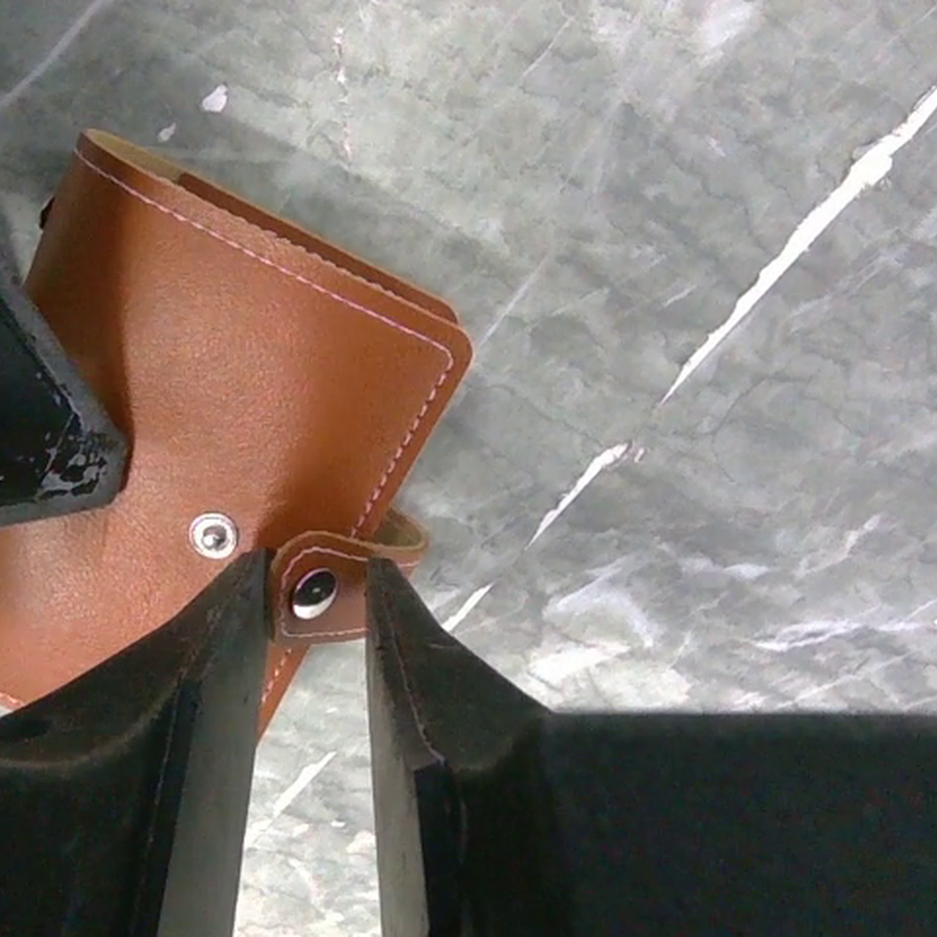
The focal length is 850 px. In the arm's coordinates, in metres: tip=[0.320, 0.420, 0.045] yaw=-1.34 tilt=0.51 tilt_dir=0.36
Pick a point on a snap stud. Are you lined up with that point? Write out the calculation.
Snap stud: at (209, 531)
Where the gripper would land: (312, 571)
Offset right in the image ≈ -0.018 m
Offset up in the image ≈ 0.005 m
Image right, in the arm's axes = (cos(yaw), sin(yaw)) = (cos(-1.34), sin(-1.34)) = (0.229, -0.973)
Image up, in the arm's axes = (-sin(yaw), cos(yaw)) = (0.973, 0.229)
Move = offset right × image right + offset up × image up = -0.018 × (0.229, -0.973) + 0.005 × (0.973, 0.229) = (0.001, 0.019) m
New position = tip + move = (0.320, 0.420) + (0.001, 0.019) = (0.321, 0.439) m
Length of the move = √(0.001² + 0.019²) = 0.019 m
Lined up (within 0.02 m)? 0.019 < 0.02, so yes
